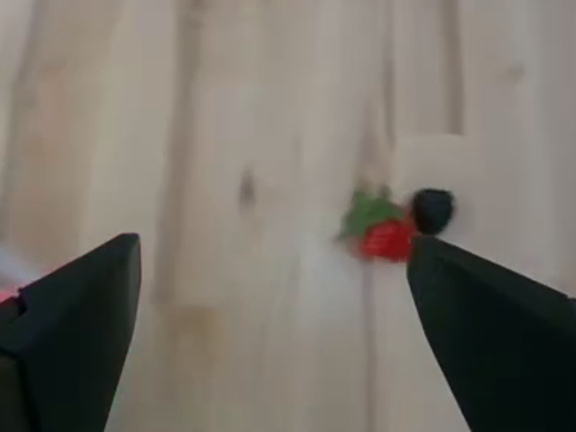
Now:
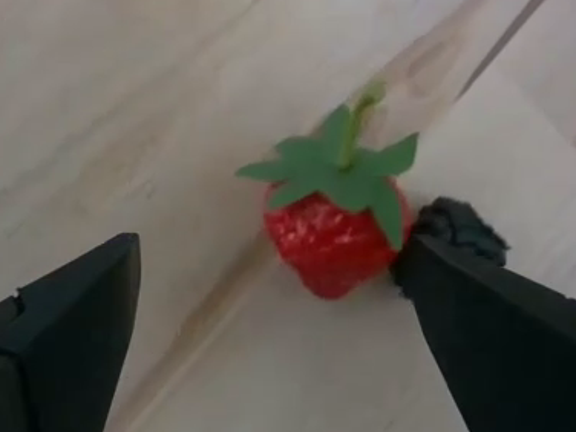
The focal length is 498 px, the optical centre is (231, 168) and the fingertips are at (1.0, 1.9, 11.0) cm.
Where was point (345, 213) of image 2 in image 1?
[383, 224]
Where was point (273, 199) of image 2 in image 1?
[356, 240]
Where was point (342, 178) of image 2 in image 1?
[372, 216]
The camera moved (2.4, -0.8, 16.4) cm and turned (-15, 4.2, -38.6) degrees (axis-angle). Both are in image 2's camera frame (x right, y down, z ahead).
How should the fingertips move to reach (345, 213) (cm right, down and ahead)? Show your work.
Same point in image 1: (383, 224)
Lens distortion: small
With the camera's turn undone = (383, 224) rotated by (15, -4.2, 38.6) degrees = (320, 171)
Parallax in y = 171 − 213 = -42 px
Pixels from centre = 171 − 168 = 3 px
Depth = (focal length × move down − pixels from centre × move ahead) / parallax = (498 × (-0.8) − 3 × 16.4) / (-42) = (-398.4 − 49.2) / (-42) = -447.6 / (-42) = 10.7 cm
Right of the camera = (x − centre x) × depth / focal length = (345 − 231) × 10.7 / 498 = 2.4 cm
Down from the camera = (y − centre y) × depth / focal length = (213 − 168) × 10.7 / 498 = 1.0 cm
From the fingertips = (right, down, depth) − fingertips = (2.4, 1.0, 10.7) − (1.0, 1.9, 11.0) = (1.4, -0.9, -0.3) cm
If I closed now, would that point be between the fingertips? maybe
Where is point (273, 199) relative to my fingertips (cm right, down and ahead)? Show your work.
Same point in image 1: (356, 240)
Lens distortion: small
With the camera's turn undone = (356, 240) rotated by (15, -4.2, 38.6) degrees = (290, 167)
Parallax in y = 167 − 199 = -32 px
Pixels from centre = 167 − 168 = -1 px
Depth = (focal length × move down − pixels from centre × move ahead) / parallax = (498 × (-0.8) − (-1) × 16.4) / (-32) = (-398.4 − (-16.4)) / (-32) = -382 / (-32) = 11.9 cm
Right of the camera = (x − centre x) × depth / focal length = (273 − 231) × 11.9 / 498 = 1.0 cm
Down from the camera = (y − centre y) × depth / focal length = (199 − 168) × 11.9 / 498 = 0.7 cm
From the fingertips = (right, down, depth) − fingertips = (1.0, 0.7, 11.9) − (1.0, 1.9, 11.0) = (0.0, -1.2, 0.9) cm
If I closed now, would that point be between the fingertips? maybe
